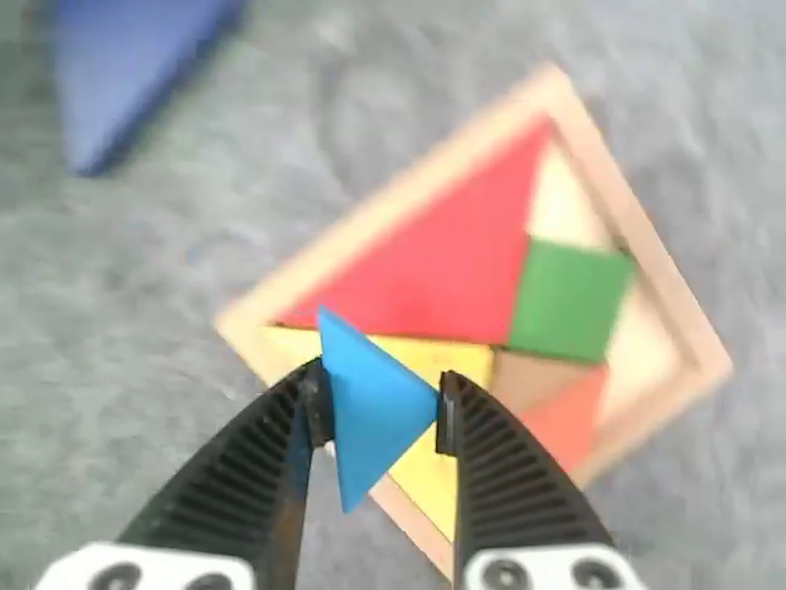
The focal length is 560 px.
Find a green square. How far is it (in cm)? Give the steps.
Position in the image: (571, 288)
Endpoints: (560, 357), (581, 249)
Span in the image = √((581 − 560)² + (357 − 249)²) = 110 px
Real span ≈ 3.5 cm
Distance from the camera = focal length × real span ÷ span in the image = 560 × 3.5 ÷ 110 = 17.8 cm
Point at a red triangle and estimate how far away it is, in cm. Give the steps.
Position in the image: (440, 279)
Endpoints: (414, 220), (506, 341)
Span in the image = √((506 − 414)² + (341 − 220)²) = 152 px
Real span ≈ 4.8 cm
Distance from the camera = focal length × real span ÷ span in the image = 560 × 4.8 ÷ 152 = 17.7 cm
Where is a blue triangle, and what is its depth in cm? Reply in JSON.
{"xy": [383, 405], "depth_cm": 12.5}
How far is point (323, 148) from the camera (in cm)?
16.1
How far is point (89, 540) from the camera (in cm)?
17.1
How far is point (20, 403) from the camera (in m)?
0.160
